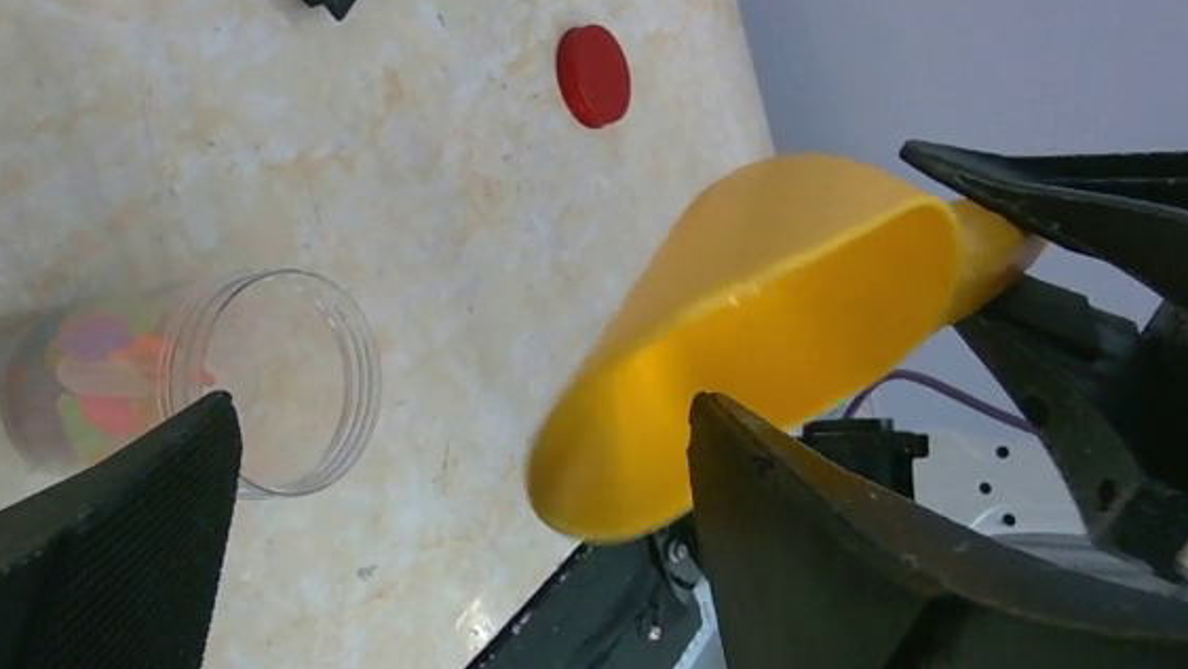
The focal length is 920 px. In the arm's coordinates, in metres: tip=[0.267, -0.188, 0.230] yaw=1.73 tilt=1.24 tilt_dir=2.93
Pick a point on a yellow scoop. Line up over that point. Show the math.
Yellow scoop: at (819, 264)
Spot straight below the gripper: (464, 416)
Error right in the picture ≈ 0.050 m
Error up in the picture ≈ 0.027 m
Picture right, in the arm's axes = (cos(yaw), sin(yaw)) = (cos(1.73), sin(1.73)) = (-0.159, 0.987)
Picture up, in the arm's axes = (-sin(yaw), cos(yaw)) = (-0.987, -0.159)
Move = error right × picture right + error up × picture up = 0.050 × (-0.159, 0.987) + 0.027 × (-0.987, -0.159) = (-0.035, 0.045) m
New position = tip + move = (0.267, -0.188) + (-0.035, 0.045) = (0.232, -0.143) m
Length of the move = √((-0.035)² + 0.045²) = 0.057 m
Lined up before moving (within 0.02 m)? 0.057 ≥ 0.02, so no
